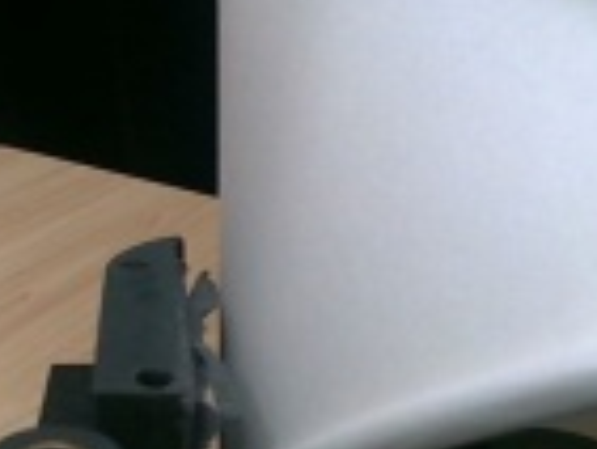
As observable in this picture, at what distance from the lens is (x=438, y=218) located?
2.98 inches

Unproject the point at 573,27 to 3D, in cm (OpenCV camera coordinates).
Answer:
(2.1, -1.5, 7.6)

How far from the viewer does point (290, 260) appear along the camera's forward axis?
0.087m

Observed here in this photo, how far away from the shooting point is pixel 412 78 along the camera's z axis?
81mm

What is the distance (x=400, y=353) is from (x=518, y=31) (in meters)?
0.027

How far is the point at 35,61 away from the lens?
1.460 m

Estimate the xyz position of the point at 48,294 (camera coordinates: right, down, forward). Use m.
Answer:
(-0.115, 0.032, 0.410)

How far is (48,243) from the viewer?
459 mm

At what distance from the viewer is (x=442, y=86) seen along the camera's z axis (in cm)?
7.9

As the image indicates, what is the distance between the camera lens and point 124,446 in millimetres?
79

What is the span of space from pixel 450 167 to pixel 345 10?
0.068ft

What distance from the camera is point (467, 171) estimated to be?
0.075m

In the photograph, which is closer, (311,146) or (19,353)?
(311,146)

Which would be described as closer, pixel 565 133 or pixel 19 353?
pixel 565 133

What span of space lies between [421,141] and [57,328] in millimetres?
330

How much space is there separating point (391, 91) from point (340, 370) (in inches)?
0.96

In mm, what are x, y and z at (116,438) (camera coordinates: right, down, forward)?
(-16, 19, 79)

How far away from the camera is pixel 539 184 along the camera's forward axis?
0.072 meters

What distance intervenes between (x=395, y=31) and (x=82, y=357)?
0.306m
